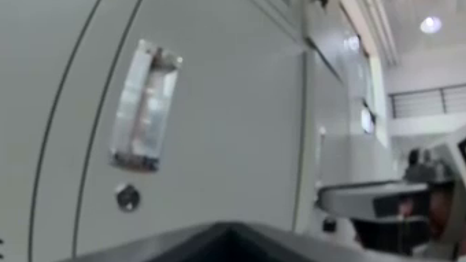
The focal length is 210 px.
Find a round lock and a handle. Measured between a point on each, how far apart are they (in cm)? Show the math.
Round lock: pixel (126, 195), depth ≈ 15.3 cm
Handle: pixel (151, 80), depth ≈ 17.6 cm
Offset in the image plane ≈ 9.7 cm
Depth offset = 17.6 - 15.3 = 2.3 cm
Distance = √(offset in the image plane² + depth offset²) = √(9.7² + 2.3²) = 10.0 cm
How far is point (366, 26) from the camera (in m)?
4.352
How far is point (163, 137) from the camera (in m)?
0.180
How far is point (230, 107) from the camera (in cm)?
23.8
